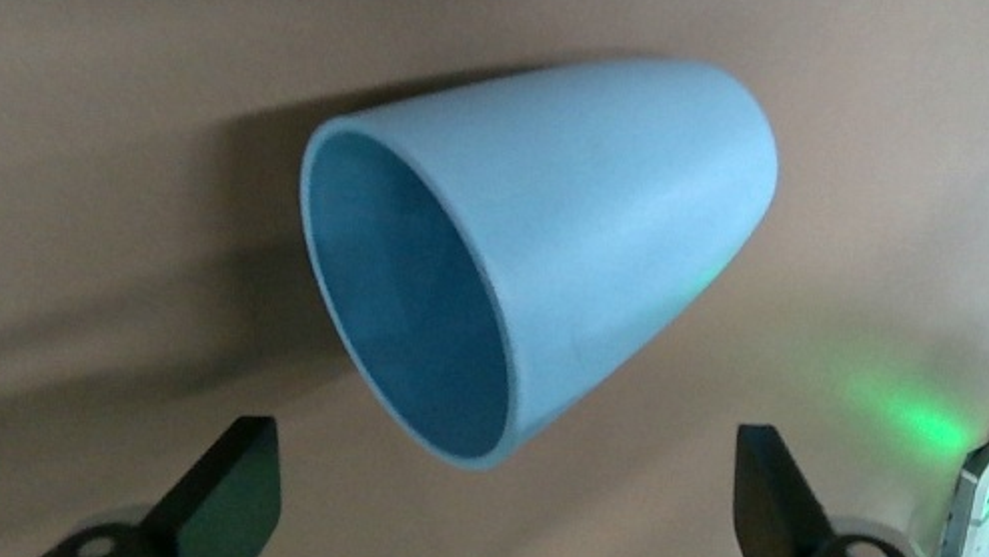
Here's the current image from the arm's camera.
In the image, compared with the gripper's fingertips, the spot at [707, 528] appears lower.
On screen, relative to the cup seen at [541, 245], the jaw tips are lower.
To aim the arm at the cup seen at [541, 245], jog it 0.8 cm right and 5.2 cm up.
